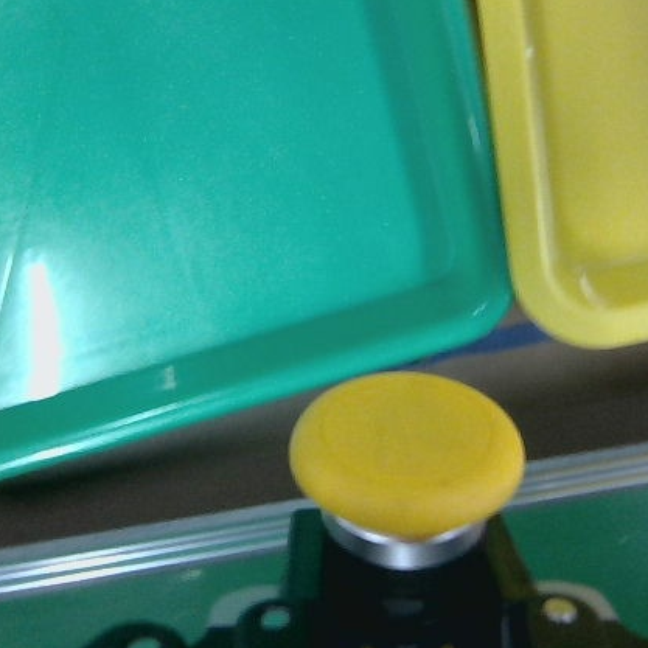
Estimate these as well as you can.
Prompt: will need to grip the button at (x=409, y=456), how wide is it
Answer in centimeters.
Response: 4.2 centimeters

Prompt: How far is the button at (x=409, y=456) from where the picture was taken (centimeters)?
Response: 12.9 centimeters

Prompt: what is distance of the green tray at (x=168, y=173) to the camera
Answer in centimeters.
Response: 27.7 centimeters

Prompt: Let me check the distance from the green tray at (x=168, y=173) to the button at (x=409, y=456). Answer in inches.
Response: 7.2 inches

